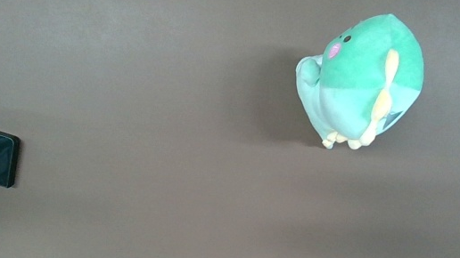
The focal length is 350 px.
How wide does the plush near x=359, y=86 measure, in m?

About 0.109 meters

